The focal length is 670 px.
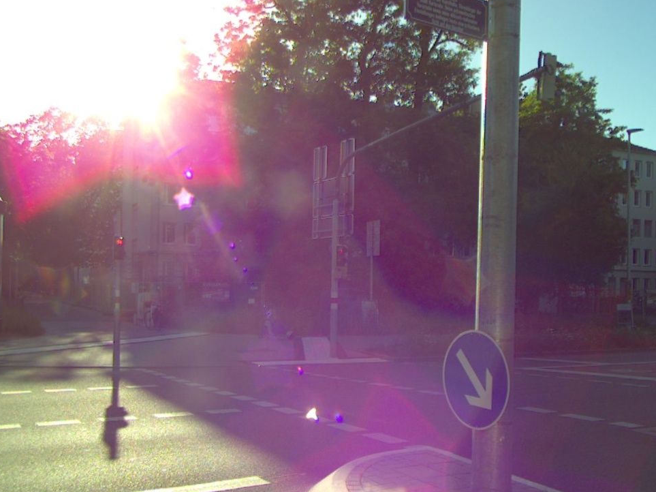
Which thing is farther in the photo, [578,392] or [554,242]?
[554,242]

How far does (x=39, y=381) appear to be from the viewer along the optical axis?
1117 centimetres

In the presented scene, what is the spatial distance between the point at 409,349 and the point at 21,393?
11.5m

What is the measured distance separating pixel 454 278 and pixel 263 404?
800 inches

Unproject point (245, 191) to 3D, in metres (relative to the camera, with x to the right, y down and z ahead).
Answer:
(-3.98, -2.49, 31.96)

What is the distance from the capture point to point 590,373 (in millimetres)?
13647

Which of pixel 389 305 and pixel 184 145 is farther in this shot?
pixel 184 145

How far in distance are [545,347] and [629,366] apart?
633 cm

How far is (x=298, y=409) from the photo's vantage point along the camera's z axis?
8480mm

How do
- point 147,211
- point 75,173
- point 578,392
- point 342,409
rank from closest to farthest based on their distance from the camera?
1. point 342,409
2. point 578,392
3. point 147,211
4. point 75,173

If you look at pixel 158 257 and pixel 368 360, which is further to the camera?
pixel 158 257

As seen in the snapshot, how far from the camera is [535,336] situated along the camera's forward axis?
71.2 feet

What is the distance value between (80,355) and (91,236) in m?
62.7

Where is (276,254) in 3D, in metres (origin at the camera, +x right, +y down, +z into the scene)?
(-2.28, 0.36, 29.38)

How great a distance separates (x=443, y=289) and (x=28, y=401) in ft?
67.7

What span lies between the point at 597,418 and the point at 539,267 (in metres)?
27.3

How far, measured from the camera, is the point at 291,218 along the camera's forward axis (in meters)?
31.9

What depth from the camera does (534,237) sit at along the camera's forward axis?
3282 centimetres

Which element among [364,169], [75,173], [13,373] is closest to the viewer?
[13,373]

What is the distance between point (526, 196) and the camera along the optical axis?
39784mm

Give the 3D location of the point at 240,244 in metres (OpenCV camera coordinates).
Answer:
(-4.22, -0.04, 31.74)

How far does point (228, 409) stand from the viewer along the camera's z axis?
28.1 ft

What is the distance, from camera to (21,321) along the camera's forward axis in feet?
75.0
